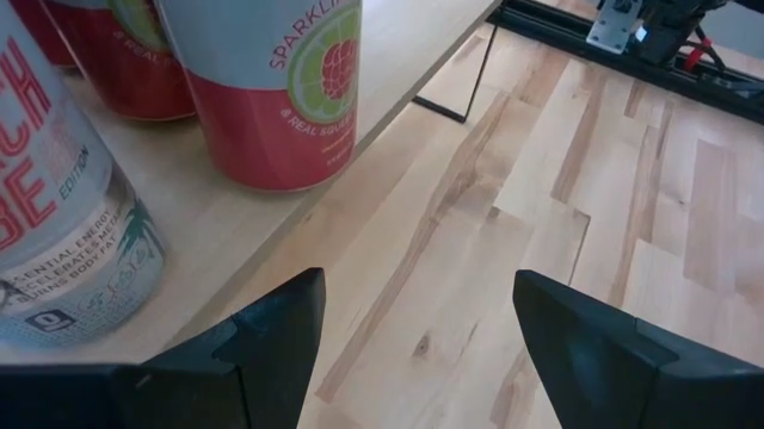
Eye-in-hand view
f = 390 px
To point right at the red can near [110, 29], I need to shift 11.3cm left and 7.3cm up.
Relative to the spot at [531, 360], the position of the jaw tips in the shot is higher.
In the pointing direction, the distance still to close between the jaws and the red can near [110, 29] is 6.1cm.
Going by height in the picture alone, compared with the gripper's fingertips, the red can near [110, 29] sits higher.
